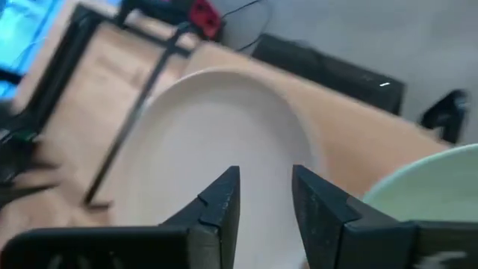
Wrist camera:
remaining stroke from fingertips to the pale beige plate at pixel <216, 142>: 10.6 cm.
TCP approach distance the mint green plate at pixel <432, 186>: 2.6 cm.
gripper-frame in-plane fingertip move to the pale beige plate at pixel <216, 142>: 3.4 cm left, then 2.7 cm down.
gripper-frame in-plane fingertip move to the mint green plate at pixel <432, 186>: 10.0 cm right, then 2.2 cm down.
